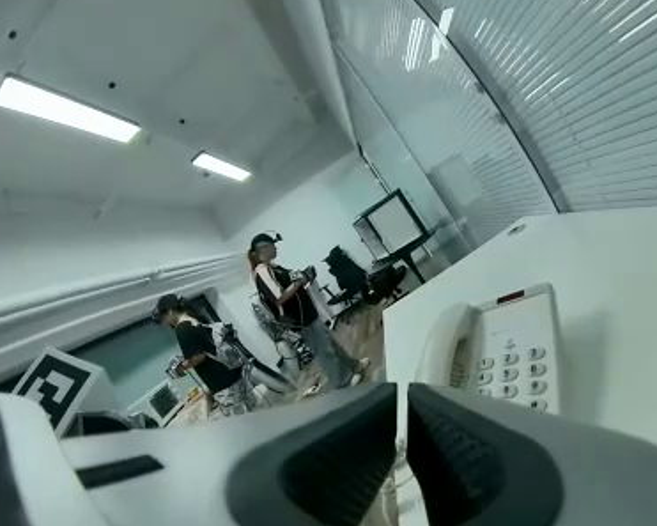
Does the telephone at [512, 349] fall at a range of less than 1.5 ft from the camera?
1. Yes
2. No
1.
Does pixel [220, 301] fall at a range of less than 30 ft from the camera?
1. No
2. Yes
2.
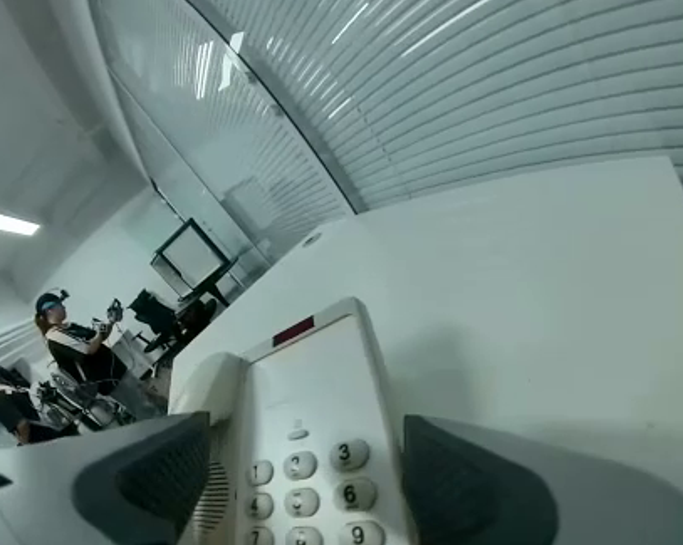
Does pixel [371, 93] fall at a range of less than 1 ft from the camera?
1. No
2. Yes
1.
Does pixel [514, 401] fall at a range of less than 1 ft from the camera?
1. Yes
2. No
1.
